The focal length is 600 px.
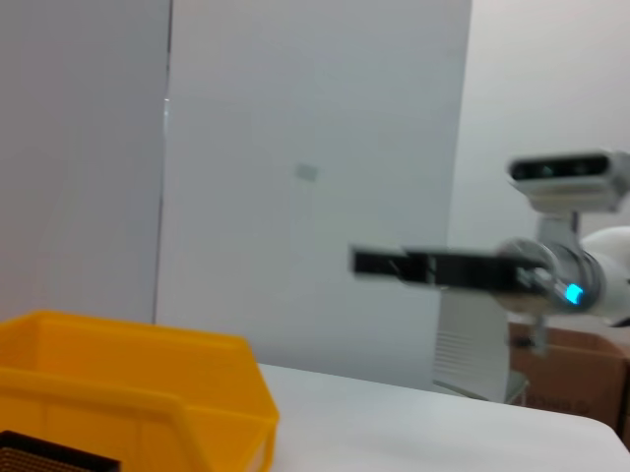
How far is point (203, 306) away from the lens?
2.819 ft

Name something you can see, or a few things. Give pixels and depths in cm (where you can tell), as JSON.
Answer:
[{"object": "brown box", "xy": [576, 379], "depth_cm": 240.5}, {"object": "yellow trash can", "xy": [128, 393], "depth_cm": 35.8}, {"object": "black mesh pen holder", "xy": [48, 460]}]

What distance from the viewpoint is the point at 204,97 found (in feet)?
2.70

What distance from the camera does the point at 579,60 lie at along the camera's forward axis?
240.3cm

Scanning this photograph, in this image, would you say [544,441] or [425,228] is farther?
[425,228]

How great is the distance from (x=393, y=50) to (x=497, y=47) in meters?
1.83

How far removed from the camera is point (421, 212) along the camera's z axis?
0.82 m

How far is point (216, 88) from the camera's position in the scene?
81.9 centimetres

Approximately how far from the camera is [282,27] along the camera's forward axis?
2.632 ft

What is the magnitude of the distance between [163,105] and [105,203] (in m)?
0.19

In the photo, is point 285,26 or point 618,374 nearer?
point 285,26

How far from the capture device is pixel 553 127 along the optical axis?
2455 millimetres

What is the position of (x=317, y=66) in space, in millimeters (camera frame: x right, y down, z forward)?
(12, -232, 805)

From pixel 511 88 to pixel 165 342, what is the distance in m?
2.27

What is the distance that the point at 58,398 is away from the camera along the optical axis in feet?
1.21

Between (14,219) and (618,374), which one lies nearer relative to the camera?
(14,219)

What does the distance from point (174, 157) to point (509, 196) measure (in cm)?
196.4

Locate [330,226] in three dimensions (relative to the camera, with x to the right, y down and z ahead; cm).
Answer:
(3.0, -1.7, 83.1)
